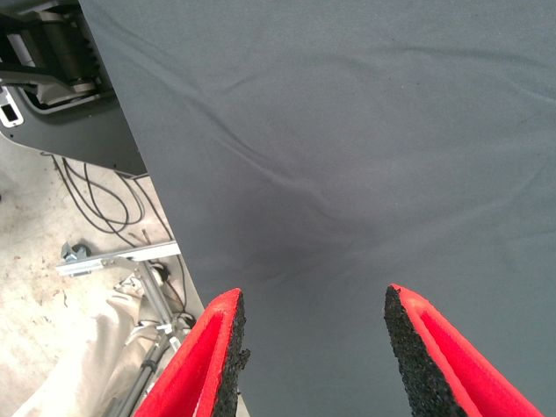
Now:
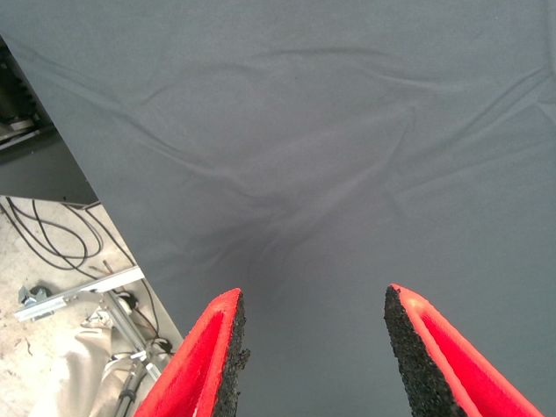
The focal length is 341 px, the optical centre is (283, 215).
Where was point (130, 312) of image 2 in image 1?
[161, 283]
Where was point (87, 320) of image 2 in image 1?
[120, 284]
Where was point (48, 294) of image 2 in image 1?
[88, 253]
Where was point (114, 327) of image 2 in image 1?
[144, 296]
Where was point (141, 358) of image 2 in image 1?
[166, 331]
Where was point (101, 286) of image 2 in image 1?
[138, 255]
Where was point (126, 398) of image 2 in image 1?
[148, 368]
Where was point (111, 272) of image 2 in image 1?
[148, 242]
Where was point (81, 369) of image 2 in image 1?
[108, 333]
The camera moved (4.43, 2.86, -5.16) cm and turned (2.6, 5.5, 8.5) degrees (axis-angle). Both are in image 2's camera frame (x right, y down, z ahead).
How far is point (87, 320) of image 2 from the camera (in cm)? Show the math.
Match in image 1: (120, 284)
Lens distortion: small
Corrected for the turn = (120, 284) rotated by (-2.6, -5.5, -8.5) degrees = (90, 332)
Disparity in y = 332 - 320 = 12 px
Pixels from centre = 332 - 215 = 117 px
Depth = (focal length × move down - pixels from centre × move ahead) / disparity = (341 × 2.86 - 117 × (-5.16)) / 12 = (975.26 - (-603.72)) / 12 = 1578.98 / 12 = 131.6 cm
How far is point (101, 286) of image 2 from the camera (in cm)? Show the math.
Match in image 1: (138, 255)
Lens distortion: small
Corrected for the turn = (138, 255) rotated by (-2.6, -5.5, -8.5) degrees = (106, 298)
Disparity in y = 298 - 286 = 12 px
Pixels from centre = 298 - 215 = 83 px
Depth = (focal length × move down - pixels from centre × move ahead) / disparity = (341 × 2.86 - 83 × (-5.16)) / 12 = (975.26 - (-428.28)) / 12 = 1403.54 / 12 = 117.0 cm
